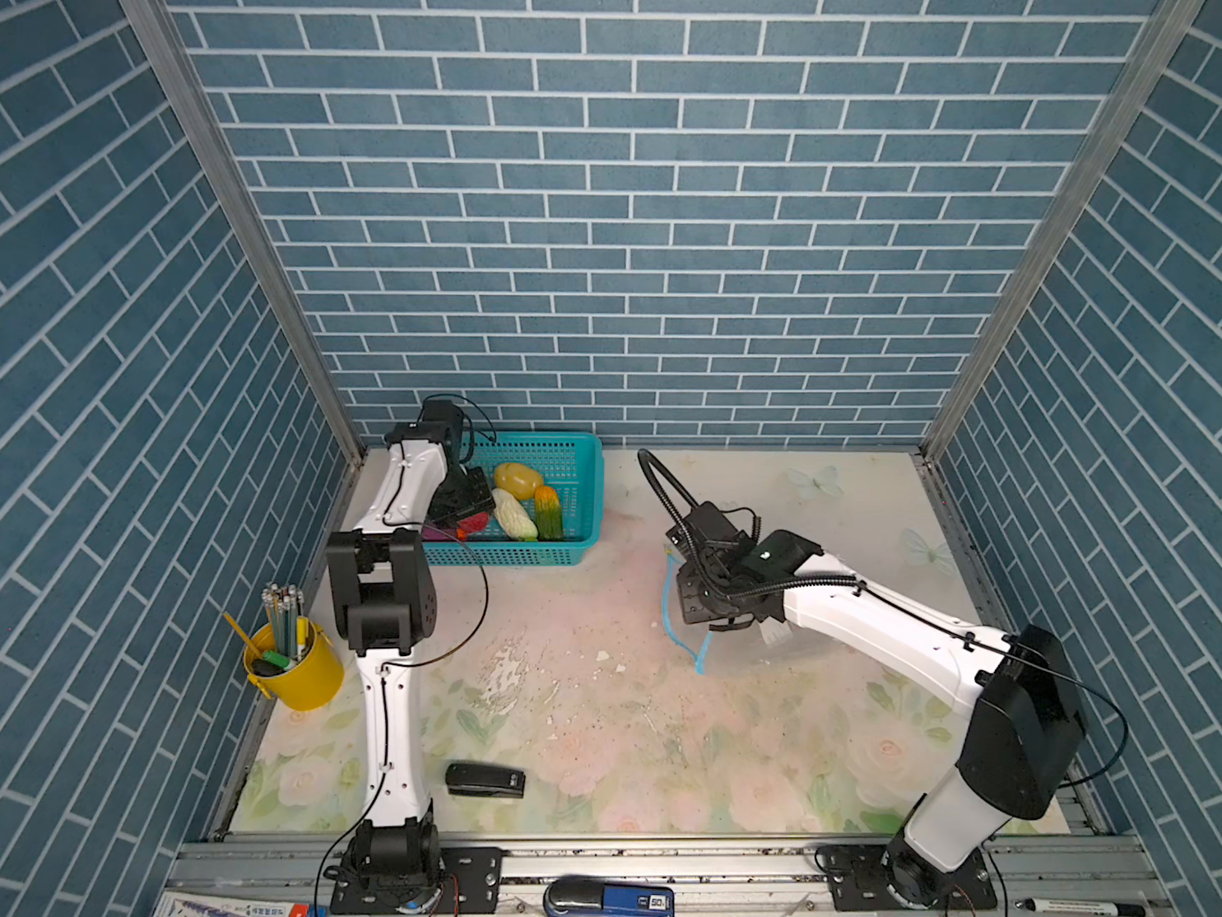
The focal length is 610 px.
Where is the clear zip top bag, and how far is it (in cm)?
(713, 647), 81.1 cm
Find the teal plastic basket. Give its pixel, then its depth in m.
(573, 463), 1.144 m
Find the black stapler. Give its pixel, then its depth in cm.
(464, 779), 79.9 cm
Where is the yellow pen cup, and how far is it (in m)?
(315, 681), 0.823 m
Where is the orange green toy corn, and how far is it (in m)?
(546, 507), 1.080 m
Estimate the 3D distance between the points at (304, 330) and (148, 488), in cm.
41.7
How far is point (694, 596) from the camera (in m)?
0.76
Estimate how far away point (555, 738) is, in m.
0.87
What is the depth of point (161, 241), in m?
0.74
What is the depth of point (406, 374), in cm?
112.6
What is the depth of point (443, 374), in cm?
112.8
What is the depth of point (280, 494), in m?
1.01
